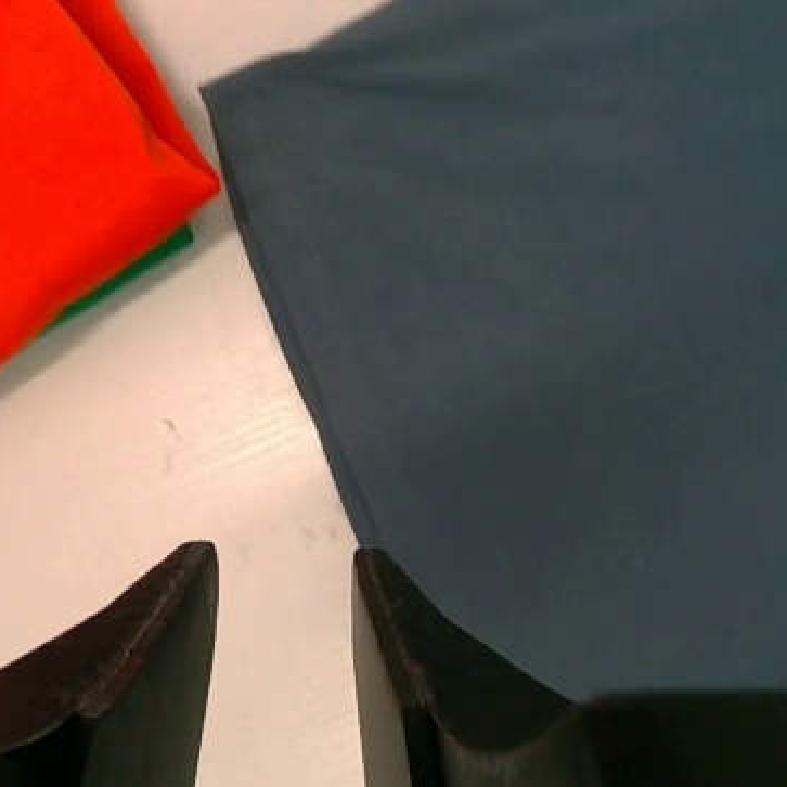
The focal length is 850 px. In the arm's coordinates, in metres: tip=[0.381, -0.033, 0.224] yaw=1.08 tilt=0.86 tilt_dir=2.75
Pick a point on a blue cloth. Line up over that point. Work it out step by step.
Blue cloth: pixel (629, 224)
Where the gripper would land: (357, 493)
Error right in the picture ~ 0.107 m
Error up in the picture ~ 0.108 m
Picture right, in the arm's axes = (cos(yaw), sin(yaw)) = (cos(1.08), sin(1.08)) = (0.471, 0.882)
Picture up, in the arm's axes = (-sin(yaw), cos(yaw)) = (-0.882, 0.471)
Move = error right * picture right + error up * picture up = 0.107 * (0.471, 0.882) + 0.108 * (-0.882, 0.471) = (-0.045, 0.145) m
Target = tip + move = (0.381, -0.033) + (-0.045, 0.145) = (0.336, 0.112) m
Distance to move = sqrt((-0.045)**2 + 0.145**2) = 0.152 m
Lined up already (within 0.02 m)? 0.152 >= 0.02, so no
